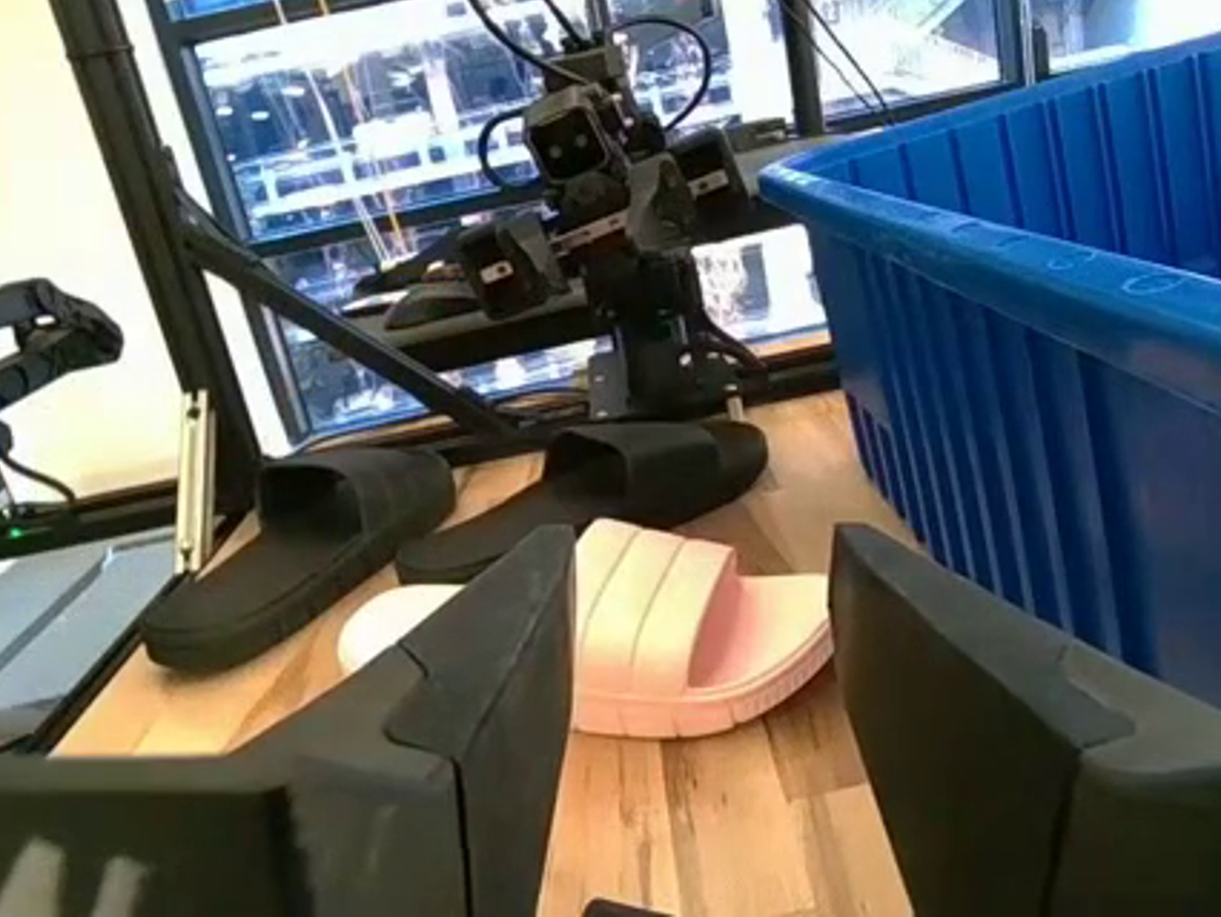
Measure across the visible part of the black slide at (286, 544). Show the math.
True span ≈ 22.7 cm
Endpoints: (147, 649), (411, 451)
Apparent span = √((411 - 147)² + (649 - 451)²) = 330 px
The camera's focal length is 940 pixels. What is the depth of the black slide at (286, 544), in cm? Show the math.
Depth = focal length · true span / apparent span = 940 · 22.7 / 330 = 64.7 cm
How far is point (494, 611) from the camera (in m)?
0.081
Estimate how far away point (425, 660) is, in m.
0.071
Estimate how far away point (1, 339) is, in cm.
84.5
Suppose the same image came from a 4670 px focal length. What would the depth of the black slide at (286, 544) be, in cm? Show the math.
Depth = focal length · true span / apparent span = 4670 · 22.7 / 330 = 321.2 cm
